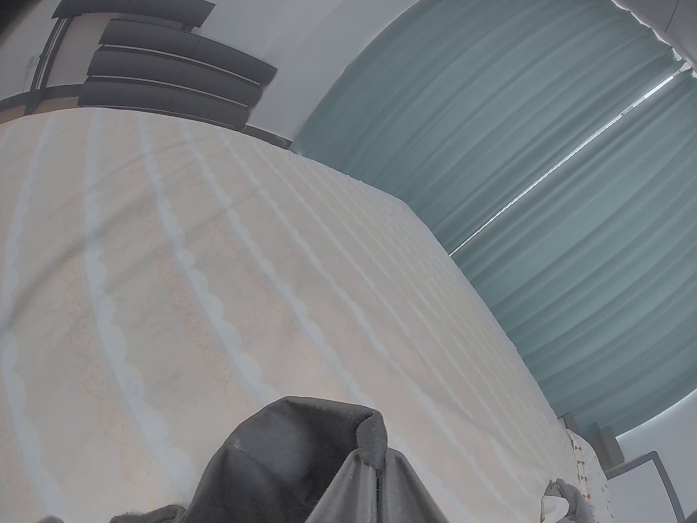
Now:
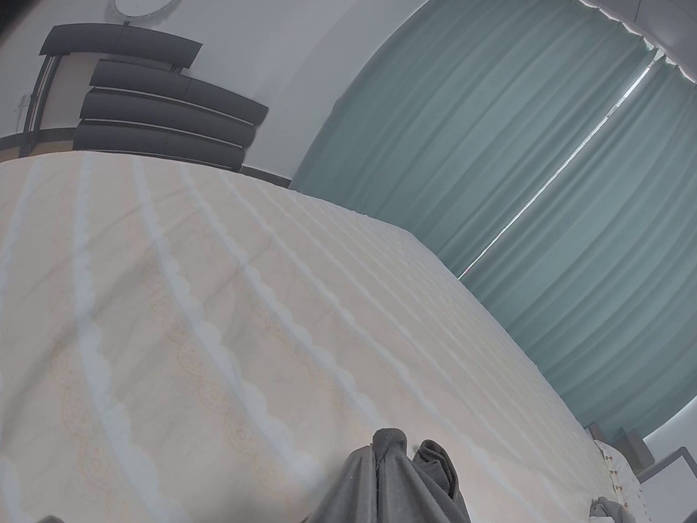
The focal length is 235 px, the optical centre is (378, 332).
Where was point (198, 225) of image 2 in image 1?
[191, 173]
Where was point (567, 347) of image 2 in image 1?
[551, 334]
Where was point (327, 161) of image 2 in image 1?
[332, 126]
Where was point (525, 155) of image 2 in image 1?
[532, 139]
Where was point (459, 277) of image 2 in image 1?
[451, 252]
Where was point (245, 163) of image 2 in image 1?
[249, 122]
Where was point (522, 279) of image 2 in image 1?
[514, 262]
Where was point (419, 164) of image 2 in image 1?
[424, 136]
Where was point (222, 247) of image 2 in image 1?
[209, 192]
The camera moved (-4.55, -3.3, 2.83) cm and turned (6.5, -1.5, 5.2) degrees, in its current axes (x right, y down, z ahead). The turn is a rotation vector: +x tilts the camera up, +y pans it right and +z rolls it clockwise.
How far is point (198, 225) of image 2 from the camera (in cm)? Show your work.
In image 1: (191, 173)
Lens distortion: too large to triangulate
Depth ~ 21.1 cm
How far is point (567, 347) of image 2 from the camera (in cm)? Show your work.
In image 1: (551, 334)
Lens distortion: too large to triangulate
Depth ~ 115.1 cm
